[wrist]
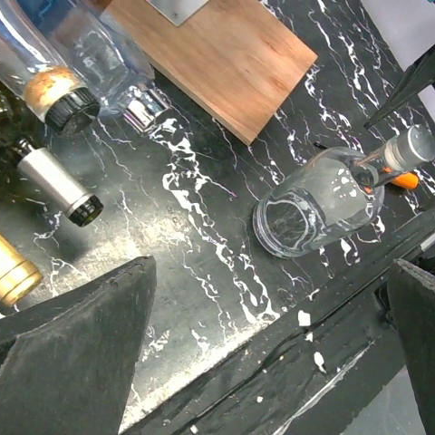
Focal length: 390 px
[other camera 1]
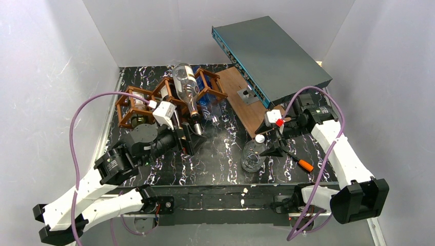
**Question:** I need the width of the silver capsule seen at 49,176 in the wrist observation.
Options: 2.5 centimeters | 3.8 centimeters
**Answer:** 2.5 centimeters

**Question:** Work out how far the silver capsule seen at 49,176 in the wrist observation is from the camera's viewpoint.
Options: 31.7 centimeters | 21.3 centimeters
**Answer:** 31.7 centimeters

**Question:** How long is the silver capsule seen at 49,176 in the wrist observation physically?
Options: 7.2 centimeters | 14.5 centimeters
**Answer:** 7.2 centimeters

